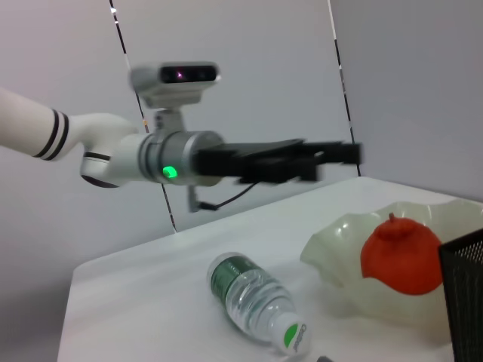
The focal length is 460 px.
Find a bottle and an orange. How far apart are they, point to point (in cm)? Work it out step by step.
Bottle: pixel (256, 302), depth ≈ 42.6 cm
Orange: pixel (400, 257), depth ≈ 46.0 cm
Difference across the image ≈ 14.9 cm
Depth difference = 46.0 − 42.6 = 3.4 cm
Total distance = √(difference across the image² + depth difference²) = √(14.9² + 3.4²) = 15.3 cm
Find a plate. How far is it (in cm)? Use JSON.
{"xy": [339, 250], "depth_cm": 53.9}
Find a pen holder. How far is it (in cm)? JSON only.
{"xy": [464, 295], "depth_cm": 29.9}
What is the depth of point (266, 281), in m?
0.447
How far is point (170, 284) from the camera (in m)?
0.638
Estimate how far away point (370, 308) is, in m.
0.430
